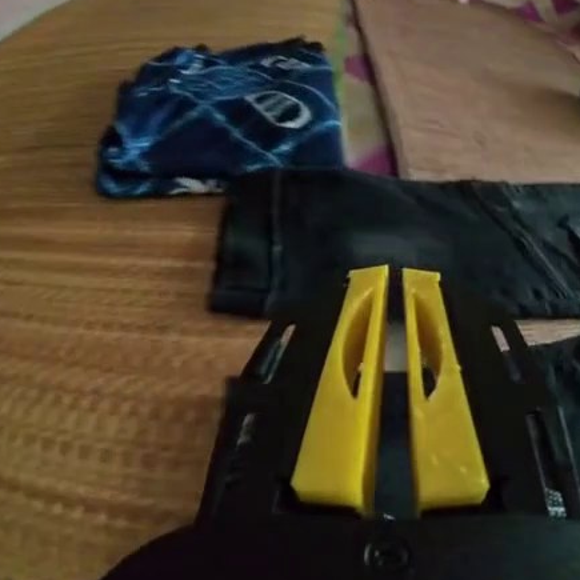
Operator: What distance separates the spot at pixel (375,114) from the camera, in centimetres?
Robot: About 64.2 cm from the camera.
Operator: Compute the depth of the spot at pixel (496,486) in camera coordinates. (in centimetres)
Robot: Depth: 5.7 cm.
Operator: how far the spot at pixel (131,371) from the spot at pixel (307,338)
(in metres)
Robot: Straight line: 0.286 m.
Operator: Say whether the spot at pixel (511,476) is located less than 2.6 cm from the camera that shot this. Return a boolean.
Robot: false
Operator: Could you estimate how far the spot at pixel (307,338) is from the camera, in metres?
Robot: Around 0.097 m.
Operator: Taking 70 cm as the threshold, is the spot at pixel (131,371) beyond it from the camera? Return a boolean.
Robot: false
